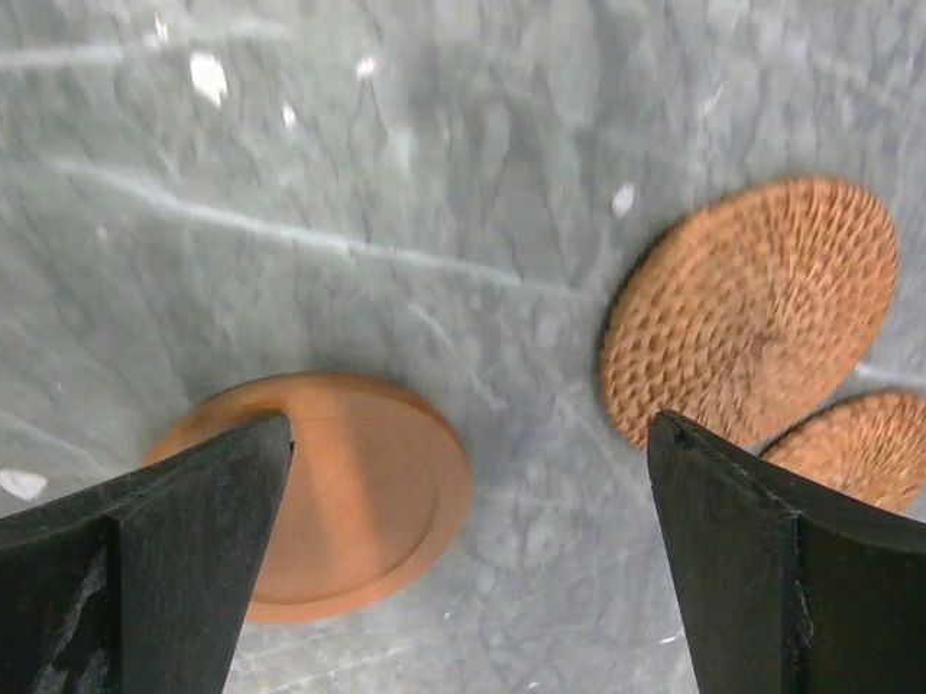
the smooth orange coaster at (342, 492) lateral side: left
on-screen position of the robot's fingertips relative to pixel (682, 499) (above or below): above
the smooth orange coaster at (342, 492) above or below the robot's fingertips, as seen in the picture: below
